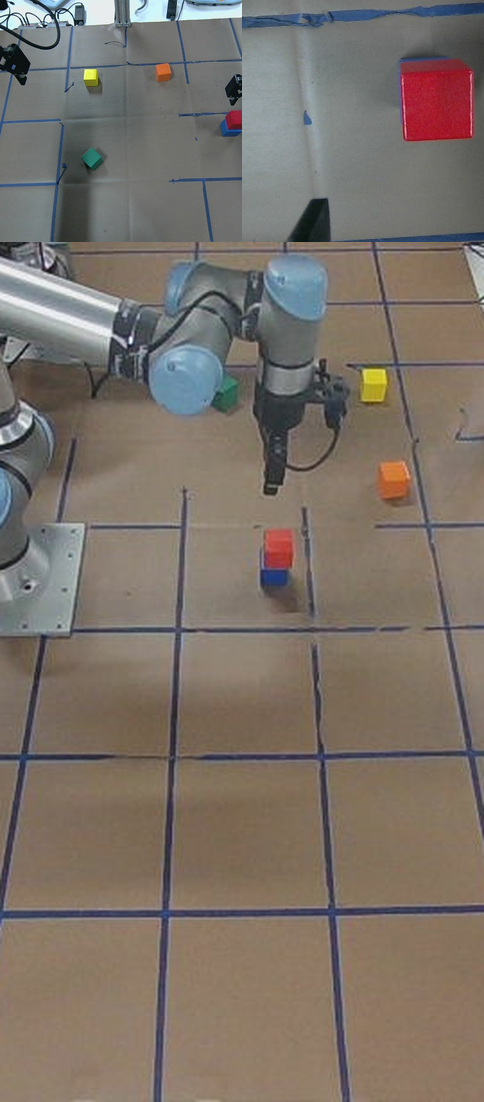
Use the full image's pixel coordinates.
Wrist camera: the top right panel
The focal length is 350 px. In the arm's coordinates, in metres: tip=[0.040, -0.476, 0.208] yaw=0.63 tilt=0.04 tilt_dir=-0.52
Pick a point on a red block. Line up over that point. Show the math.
Red block: pixel (436, 102)
Going straight down, the gripper lands at: (420, 136)
Gap right in the image: about 0.013 m
Gap up in the image: about 0.026 m
Image right, in the arm's axes = (cos(yaw), sin(yaw)) = (cos(0.63), sin(0.63)) = (0.808, 0.589)
Image up, in the arm's axes = (-sin(yaw), cos(yaw)) = (-0.589, 0.808)
Move = gap right * image right + gap up * image up = 0.013 * (0.808, 0.589) + 0.026 * (-0.589, 0.808) = (-0.005, 0.029) m
Goal = tip + move = (0.040, -0.476) + (-0.005, 0.029) = (0.035, -0.447) m
Length of the move = sqrt((-0.005)^2 + 0.029^2) = 0.029 m
Lined up before the move (within 0.02 m)? 0.029 >= 0.02, so no
